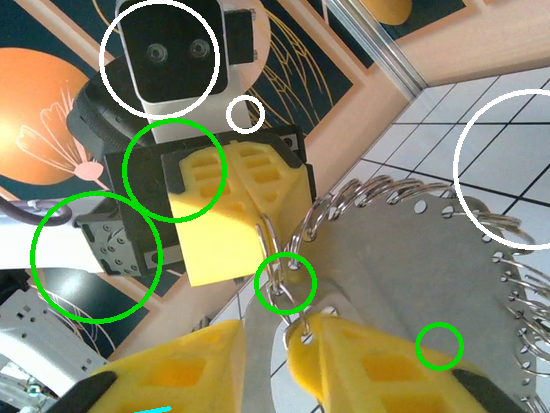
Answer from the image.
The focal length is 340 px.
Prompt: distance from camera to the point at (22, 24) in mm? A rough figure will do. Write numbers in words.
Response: Six hundred twenty-six millimetres

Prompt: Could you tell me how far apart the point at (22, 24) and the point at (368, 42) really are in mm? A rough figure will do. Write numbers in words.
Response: Six hundred seventy-seven millimetres

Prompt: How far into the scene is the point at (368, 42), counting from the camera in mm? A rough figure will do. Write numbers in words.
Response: Seven hundred eighteen millimetres

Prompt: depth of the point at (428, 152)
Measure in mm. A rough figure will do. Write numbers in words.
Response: Five hundred thirty-eight millimetres

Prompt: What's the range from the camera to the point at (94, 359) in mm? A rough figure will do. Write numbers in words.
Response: Four hundred sixty-six millimetres

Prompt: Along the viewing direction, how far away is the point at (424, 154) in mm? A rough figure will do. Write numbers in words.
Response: Five hundred forty-three millimetres

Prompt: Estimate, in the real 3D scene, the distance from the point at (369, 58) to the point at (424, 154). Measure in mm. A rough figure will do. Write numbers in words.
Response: Three hundred fifteen millimetres

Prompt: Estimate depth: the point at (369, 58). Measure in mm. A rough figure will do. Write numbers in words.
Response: Seven hundred forty-two millimetres

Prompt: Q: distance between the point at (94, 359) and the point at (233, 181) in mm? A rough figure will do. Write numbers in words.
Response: Four hundred seventy-three millimetres

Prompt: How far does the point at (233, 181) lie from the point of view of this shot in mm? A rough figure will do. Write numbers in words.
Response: One hundred nineteen millimetres

